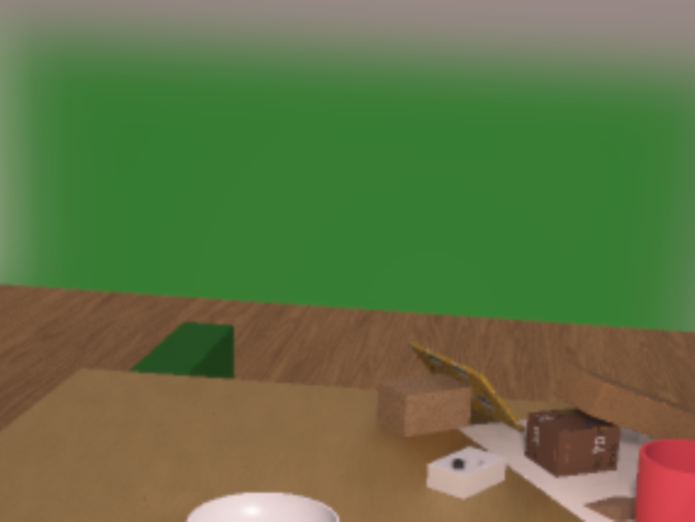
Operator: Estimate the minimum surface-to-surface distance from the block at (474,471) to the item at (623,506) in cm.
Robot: 9.1
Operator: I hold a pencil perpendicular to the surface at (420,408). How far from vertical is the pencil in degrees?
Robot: 89
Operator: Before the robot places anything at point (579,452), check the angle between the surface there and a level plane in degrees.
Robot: 90
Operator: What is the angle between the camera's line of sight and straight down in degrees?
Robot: 79
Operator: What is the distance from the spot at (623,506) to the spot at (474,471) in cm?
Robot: 14.7
